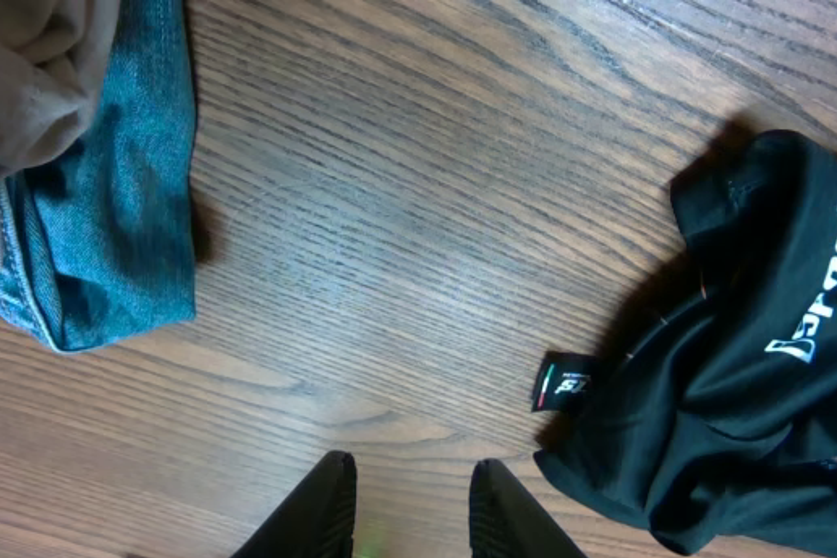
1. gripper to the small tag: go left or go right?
Right
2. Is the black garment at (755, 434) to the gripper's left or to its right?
Right
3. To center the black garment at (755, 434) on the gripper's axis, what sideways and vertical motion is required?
10.6 cm to the right; 3.9 cm down
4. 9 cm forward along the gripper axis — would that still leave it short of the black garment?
No
